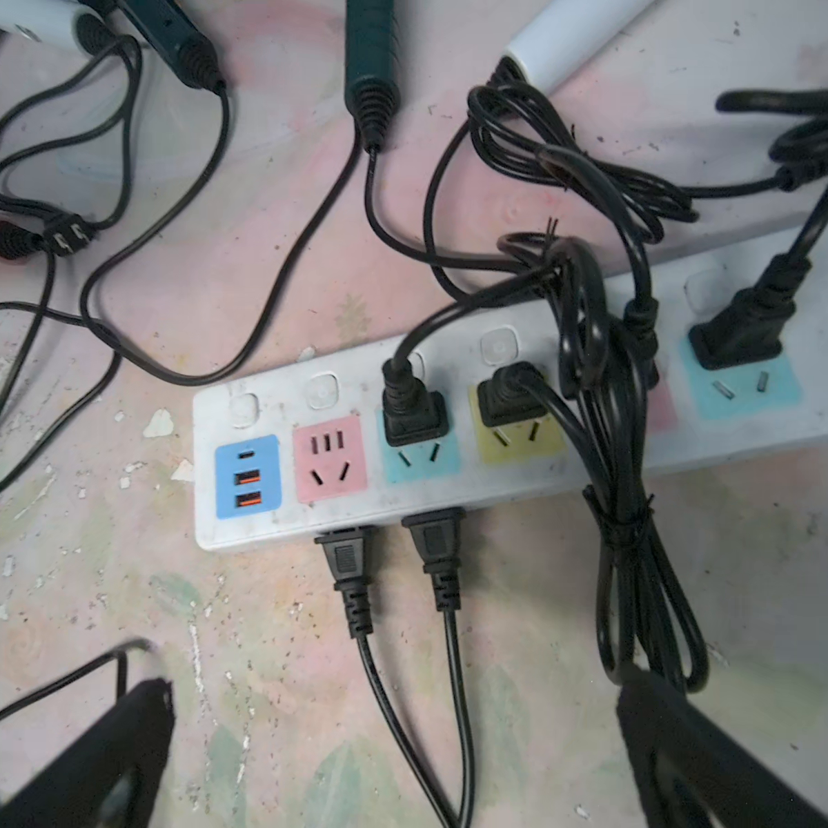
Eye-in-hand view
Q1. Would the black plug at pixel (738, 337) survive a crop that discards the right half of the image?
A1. No.

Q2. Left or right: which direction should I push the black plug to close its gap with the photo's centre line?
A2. Left.

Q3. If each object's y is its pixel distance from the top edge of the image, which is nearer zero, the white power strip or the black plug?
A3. The black plug.

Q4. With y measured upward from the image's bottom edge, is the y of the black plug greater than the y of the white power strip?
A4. Yes.

